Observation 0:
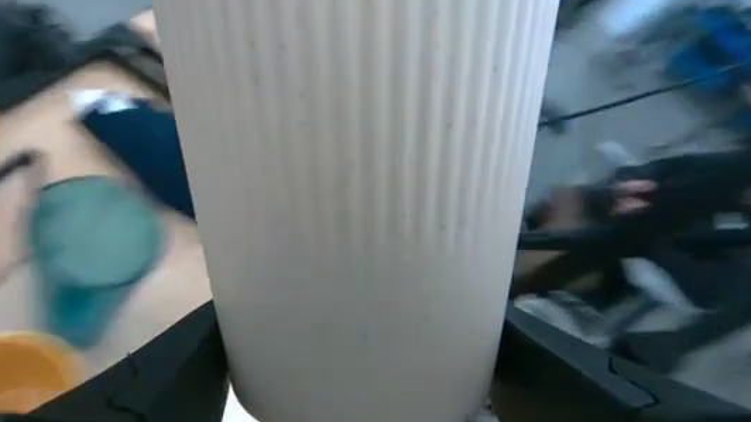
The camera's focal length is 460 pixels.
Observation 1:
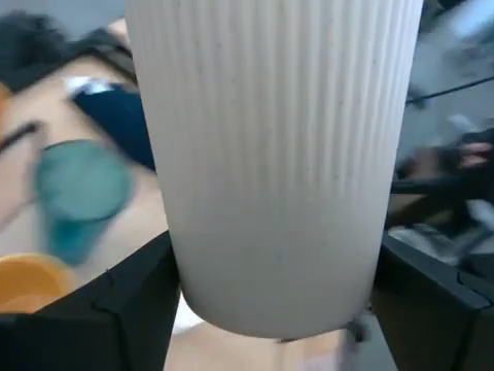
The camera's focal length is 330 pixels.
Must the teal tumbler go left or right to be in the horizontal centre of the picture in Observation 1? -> right
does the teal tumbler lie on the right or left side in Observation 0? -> left
